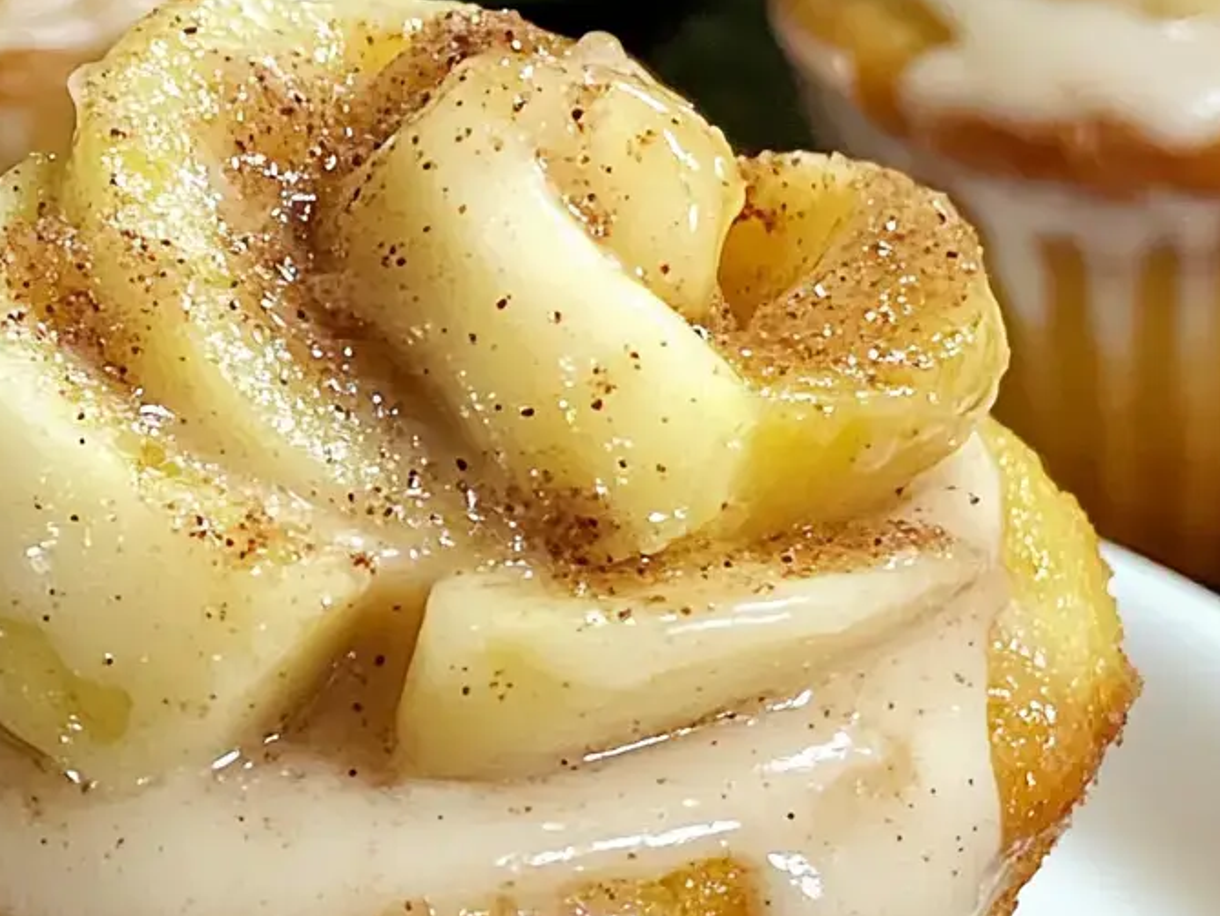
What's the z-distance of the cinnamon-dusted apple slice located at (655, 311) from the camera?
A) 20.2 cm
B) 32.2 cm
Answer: A
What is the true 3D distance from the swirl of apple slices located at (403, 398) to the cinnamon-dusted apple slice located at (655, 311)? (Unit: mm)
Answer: 14 mm
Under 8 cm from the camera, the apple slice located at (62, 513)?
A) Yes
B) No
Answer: B
